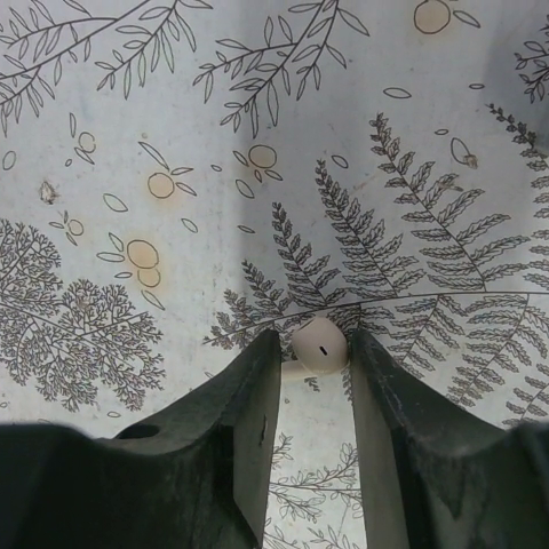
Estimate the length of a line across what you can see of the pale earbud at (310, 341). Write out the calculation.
Real size: about 1.6 cm
Endpoints: (307, 322), (317, 376)
Size in pixels = sqrt((317 - 307)^2 + (376 - 322)^2) = 55 px
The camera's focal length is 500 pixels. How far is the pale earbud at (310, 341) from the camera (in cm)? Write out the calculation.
Distance = focal length * real size / size in pixels = 500 * 1.6 / 55 = 14.5 cm
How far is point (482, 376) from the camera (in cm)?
14.8
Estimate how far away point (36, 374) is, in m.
0.19
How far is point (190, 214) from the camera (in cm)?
15.0
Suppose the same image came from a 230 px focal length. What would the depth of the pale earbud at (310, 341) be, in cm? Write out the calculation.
Distance = focal length * real size / size in pixels = 230 * 1.6 / 55 = 6.7 cm
